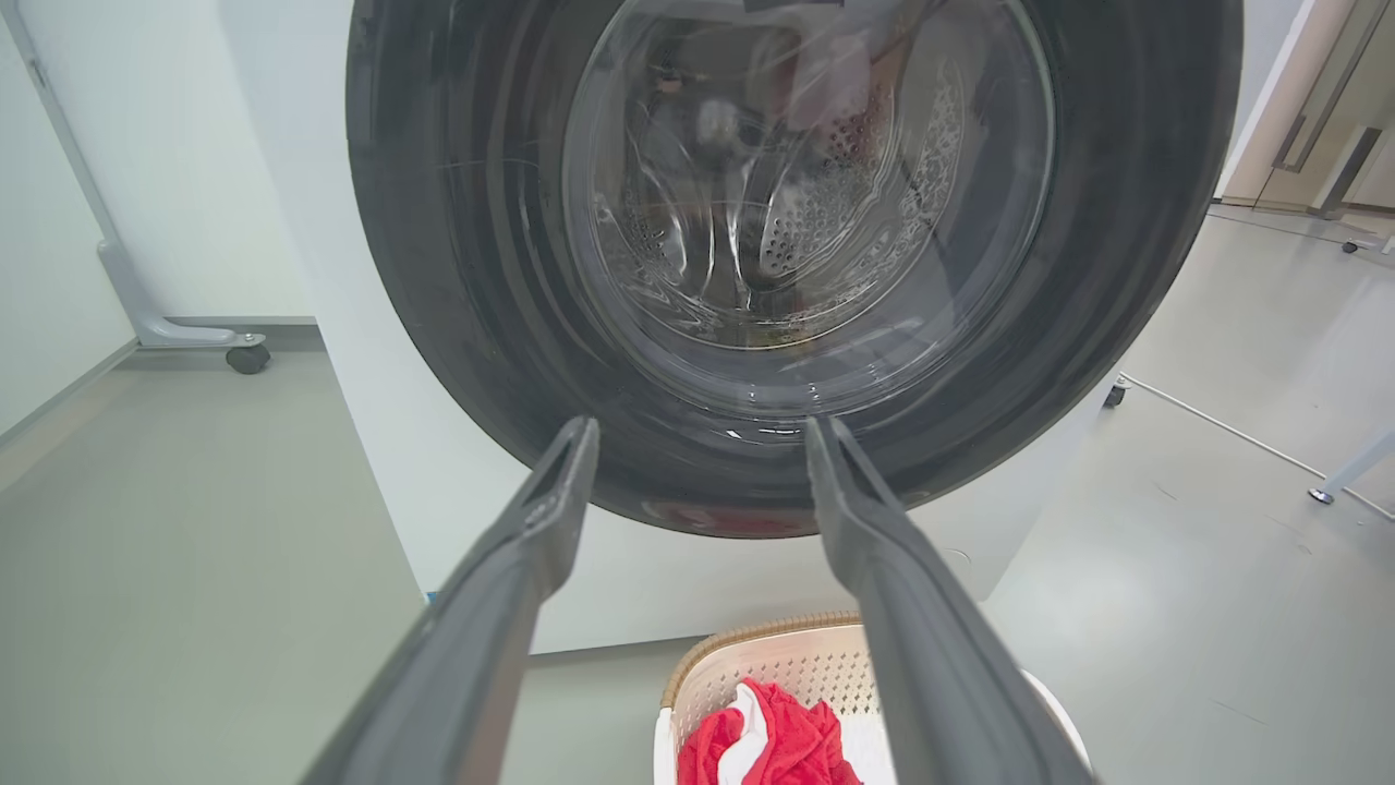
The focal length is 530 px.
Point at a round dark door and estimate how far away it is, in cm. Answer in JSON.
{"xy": [436, 274], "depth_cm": 28.4}
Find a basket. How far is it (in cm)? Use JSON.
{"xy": [785, 666], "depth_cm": 47.5}
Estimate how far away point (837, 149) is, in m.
0.336
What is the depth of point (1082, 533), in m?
0.825
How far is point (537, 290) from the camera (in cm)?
31.0
